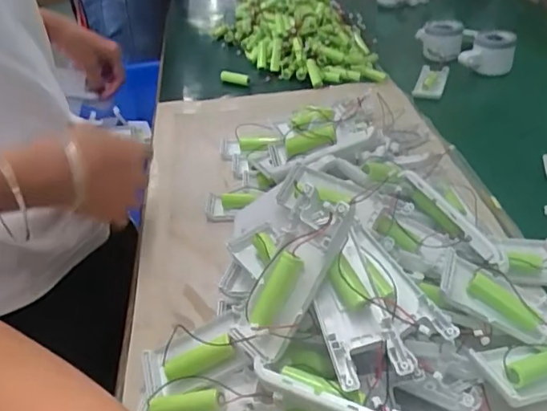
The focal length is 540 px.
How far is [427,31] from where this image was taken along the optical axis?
0.883 metres

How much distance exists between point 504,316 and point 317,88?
496mm

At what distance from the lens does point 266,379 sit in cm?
28.9

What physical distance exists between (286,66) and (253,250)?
1.627ft

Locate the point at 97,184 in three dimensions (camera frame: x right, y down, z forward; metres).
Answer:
(-0.137, -0.017, 0.420)

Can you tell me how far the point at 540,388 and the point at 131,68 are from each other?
3.194 ft

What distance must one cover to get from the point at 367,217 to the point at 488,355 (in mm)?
125

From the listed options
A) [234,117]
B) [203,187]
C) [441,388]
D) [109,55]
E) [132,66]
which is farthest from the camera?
[132,66]

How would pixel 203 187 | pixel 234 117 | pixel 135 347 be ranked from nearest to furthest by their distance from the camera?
pixel 135 347
pixel 203 187
pixel 234 117

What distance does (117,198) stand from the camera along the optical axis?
43.9cm

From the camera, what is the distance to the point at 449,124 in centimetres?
94.1

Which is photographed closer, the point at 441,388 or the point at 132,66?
the point at 441,388

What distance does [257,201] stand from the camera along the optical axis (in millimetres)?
517

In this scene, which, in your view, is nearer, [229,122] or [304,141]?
[304,141]

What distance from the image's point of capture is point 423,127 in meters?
0.579

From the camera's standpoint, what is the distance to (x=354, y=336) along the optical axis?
30.5cm

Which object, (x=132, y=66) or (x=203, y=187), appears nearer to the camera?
(x=203, y=187)

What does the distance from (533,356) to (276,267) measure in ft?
0.563

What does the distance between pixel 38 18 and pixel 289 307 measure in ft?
1.143

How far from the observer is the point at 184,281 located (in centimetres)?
46.8

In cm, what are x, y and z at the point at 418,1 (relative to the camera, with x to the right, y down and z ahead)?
(32.2, -45.5, 119.8)

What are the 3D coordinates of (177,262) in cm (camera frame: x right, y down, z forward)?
(-8.9, 5.3, 50.1)

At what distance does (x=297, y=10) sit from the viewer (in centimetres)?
90.5
